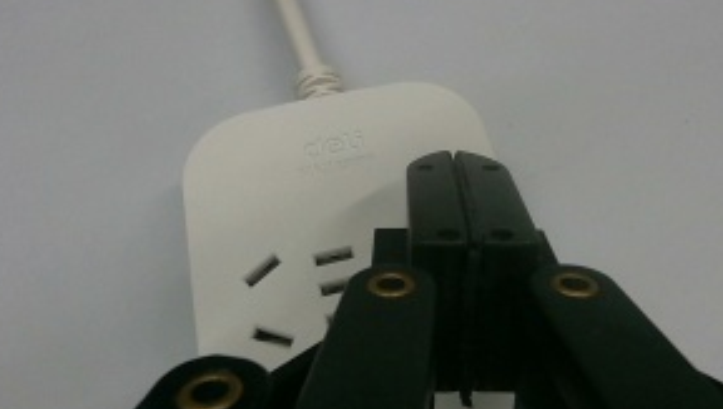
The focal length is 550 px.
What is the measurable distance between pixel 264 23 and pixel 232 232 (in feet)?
0.31

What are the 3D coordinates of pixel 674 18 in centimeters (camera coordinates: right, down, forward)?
(10.4, -6.2, 17.3)

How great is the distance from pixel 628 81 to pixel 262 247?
0.12m

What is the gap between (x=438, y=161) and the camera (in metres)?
0.10

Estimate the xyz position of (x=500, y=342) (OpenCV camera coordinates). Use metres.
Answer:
(0.022, 0.022, 0.083)

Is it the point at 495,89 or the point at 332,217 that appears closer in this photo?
the point at 332,217

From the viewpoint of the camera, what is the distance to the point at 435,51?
0.569 feet

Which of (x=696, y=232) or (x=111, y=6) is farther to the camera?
(x=111, y=6)

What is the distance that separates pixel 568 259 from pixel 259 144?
83 millimetres

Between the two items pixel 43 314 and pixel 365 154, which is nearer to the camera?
pixel 365 154

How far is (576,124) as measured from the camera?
0.516ft

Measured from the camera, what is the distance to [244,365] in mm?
66

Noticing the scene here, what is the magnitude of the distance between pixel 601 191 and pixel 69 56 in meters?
0.17

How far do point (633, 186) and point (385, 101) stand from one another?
7.6cm

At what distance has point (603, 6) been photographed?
6.99 inches

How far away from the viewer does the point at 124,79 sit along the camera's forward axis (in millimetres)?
175

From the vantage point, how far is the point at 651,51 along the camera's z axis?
0.551 ft

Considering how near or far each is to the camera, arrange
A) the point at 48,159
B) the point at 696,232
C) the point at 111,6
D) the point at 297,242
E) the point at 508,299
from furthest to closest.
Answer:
the point at 111,6, the point at 48,159, the point at 696,232, the point at 297,242, the point at 508,299

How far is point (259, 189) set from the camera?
4.69 inches

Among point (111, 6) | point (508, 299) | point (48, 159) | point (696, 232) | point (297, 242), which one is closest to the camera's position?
point (508, 299)

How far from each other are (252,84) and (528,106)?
84 millimetres

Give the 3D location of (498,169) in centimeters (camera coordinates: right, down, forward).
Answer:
(2.5, -0.6, 9.9)

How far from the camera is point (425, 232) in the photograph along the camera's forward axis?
83 mm
